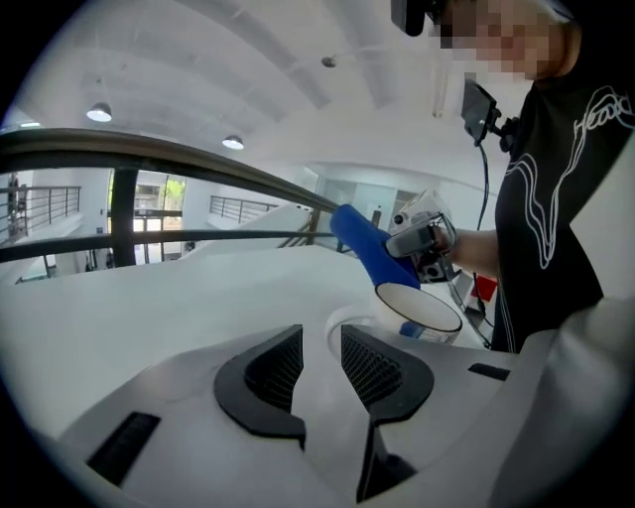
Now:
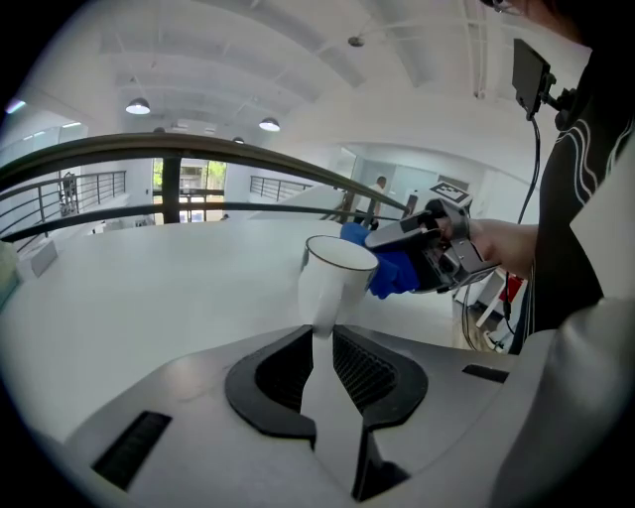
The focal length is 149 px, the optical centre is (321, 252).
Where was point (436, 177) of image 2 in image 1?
[395, 192]
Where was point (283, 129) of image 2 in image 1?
[246, 147]
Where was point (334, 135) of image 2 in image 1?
[298, 155]
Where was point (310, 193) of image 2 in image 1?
[275, 214]
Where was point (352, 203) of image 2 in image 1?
[318, 223]
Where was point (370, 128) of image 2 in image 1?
[333, 148]
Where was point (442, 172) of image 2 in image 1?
[400, 187]
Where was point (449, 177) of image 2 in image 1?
[408, 191]
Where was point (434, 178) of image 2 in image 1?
[393, 193]
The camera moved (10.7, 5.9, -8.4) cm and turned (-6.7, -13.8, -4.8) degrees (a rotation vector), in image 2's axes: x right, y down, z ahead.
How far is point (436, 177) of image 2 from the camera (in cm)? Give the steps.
Match in image 1: (395, 192)
Lens distortion: too large to triangulate
Depth by eye: about 353.5 cm
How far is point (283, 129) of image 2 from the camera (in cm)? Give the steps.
Match in image 1: (246, 147)
Lens distortion: too large to triangulate
Depth by eye: about 435.6 cm
